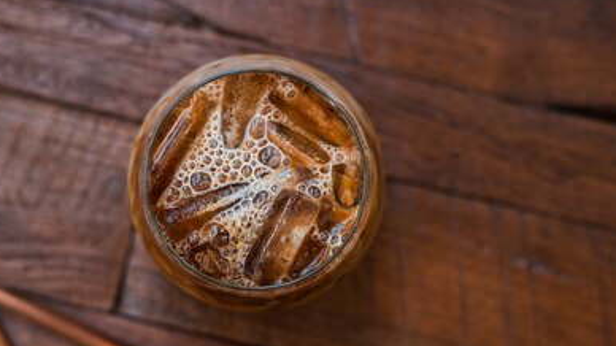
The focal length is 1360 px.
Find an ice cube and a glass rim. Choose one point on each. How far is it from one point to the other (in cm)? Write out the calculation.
Ice cube: at (177, 142), depth ≈ 45.5 cm
Glass rim: at (234, 284), depth ≈ 43.7 cm
Gap in the image plane ≈ 5.0 cm
Depth gap = 45.5 − 43.7 = 1.8 cm
Distance = √(gap in the image plane² + depth gap²) = √(5.0² + 1.8²) = 5.3 cm
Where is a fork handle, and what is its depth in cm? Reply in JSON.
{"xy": [86, 338], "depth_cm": 49.9}
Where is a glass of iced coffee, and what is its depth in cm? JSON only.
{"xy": [256, 183], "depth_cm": 45.5}
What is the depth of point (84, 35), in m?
0.515
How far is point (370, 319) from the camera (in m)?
0.508
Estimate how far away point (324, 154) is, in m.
0.455
